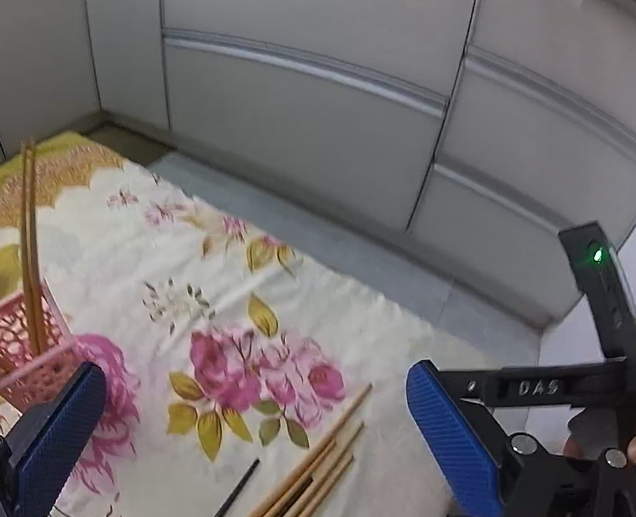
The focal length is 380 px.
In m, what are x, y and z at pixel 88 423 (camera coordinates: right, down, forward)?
(-0.066, 0.049, 0.089)

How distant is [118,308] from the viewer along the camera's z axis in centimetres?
34.6

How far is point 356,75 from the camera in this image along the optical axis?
66.9 cm

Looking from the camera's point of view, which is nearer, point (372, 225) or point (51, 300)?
point (51, 300)

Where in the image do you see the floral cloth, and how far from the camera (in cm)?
(196,252), 41.3 cm

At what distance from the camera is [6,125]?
811mm

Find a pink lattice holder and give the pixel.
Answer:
(26,351)

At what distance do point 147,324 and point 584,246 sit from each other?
36.4cm

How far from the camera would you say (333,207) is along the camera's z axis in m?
0.914

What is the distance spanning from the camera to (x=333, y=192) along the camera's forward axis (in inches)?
34.48

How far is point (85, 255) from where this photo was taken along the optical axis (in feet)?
1.264

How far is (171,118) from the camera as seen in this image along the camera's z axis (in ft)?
3.269

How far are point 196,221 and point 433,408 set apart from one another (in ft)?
1.322

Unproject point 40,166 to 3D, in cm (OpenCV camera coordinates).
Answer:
(-44.1, -15.3, 47.8)

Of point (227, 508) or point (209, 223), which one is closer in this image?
point (227, 508)

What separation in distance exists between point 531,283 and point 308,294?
58.9 cm

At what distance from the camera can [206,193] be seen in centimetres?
98.8

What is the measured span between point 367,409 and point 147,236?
313 mm

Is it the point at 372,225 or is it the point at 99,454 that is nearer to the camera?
the point at 99,454
